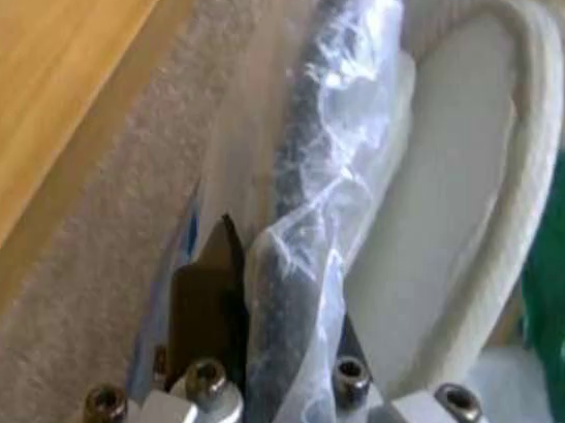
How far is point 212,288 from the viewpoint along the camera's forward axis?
11.0 cm

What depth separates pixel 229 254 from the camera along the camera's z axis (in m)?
0.117

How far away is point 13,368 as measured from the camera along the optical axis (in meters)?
0.297

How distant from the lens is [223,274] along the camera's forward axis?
4.42 inches

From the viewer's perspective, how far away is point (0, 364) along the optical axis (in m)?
0.294
